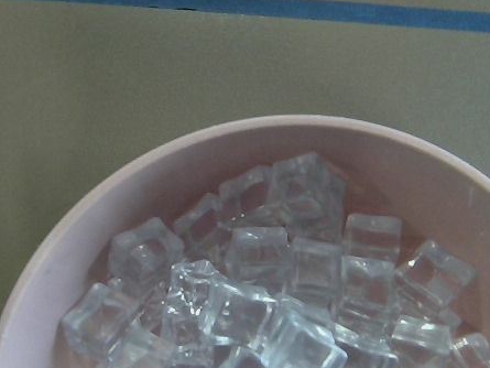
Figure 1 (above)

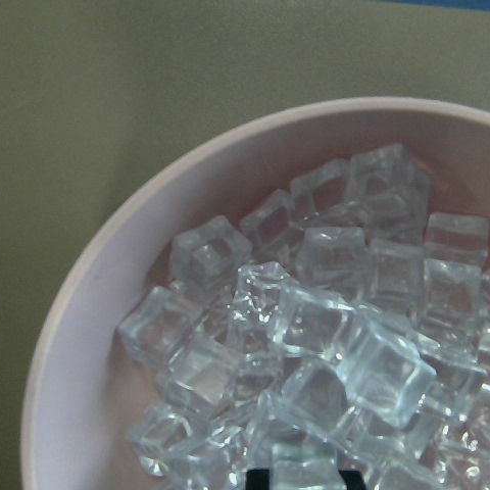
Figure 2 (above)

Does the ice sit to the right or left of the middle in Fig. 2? right
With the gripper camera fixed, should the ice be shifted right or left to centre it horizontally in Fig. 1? right
